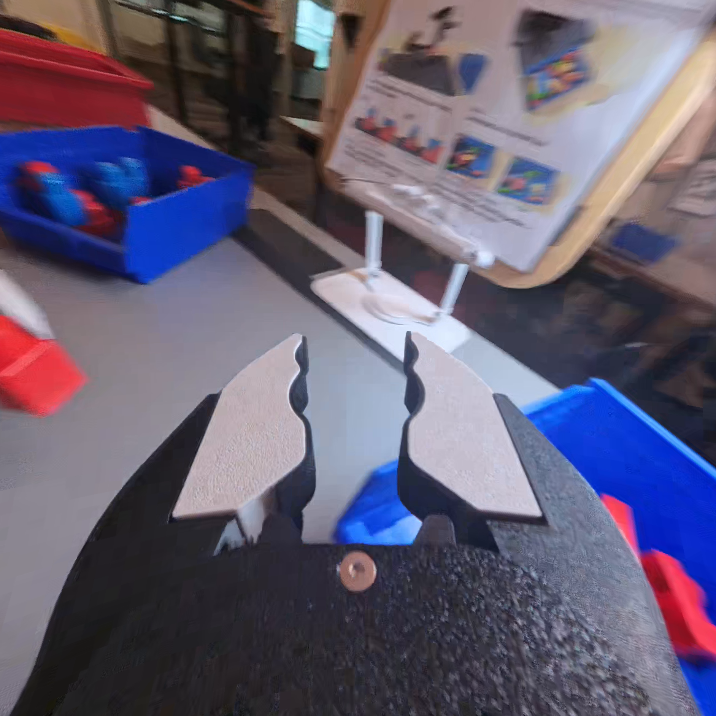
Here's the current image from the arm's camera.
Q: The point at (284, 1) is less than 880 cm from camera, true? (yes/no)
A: Yes
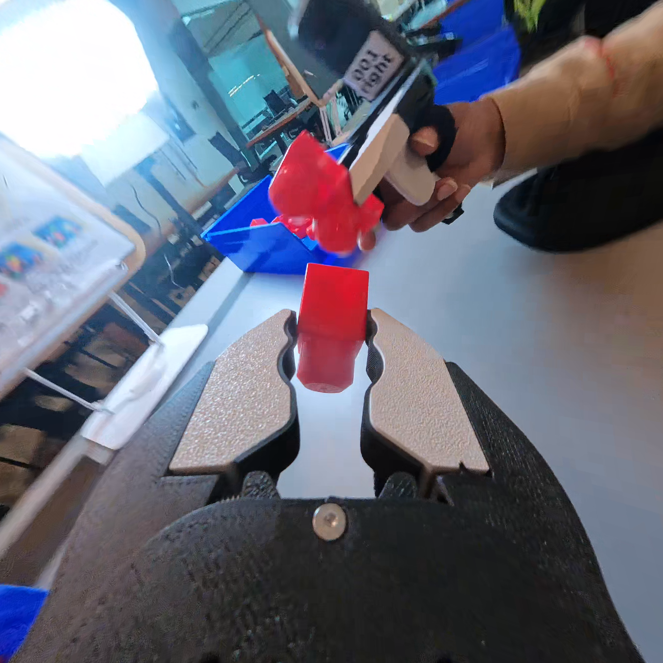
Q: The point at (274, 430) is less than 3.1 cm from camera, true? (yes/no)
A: No
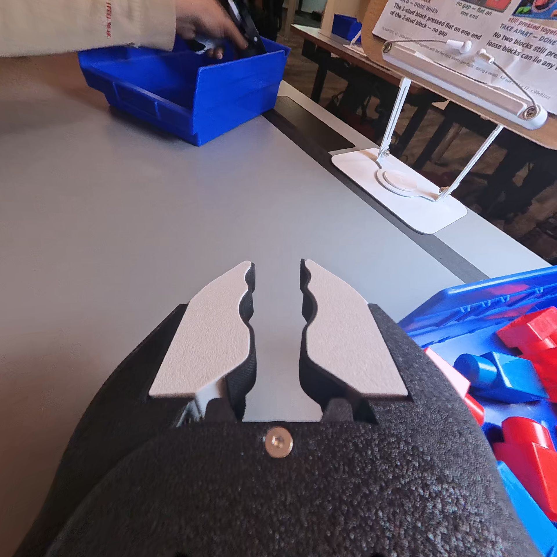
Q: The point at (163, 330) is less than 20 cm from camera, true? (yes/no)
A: Yes
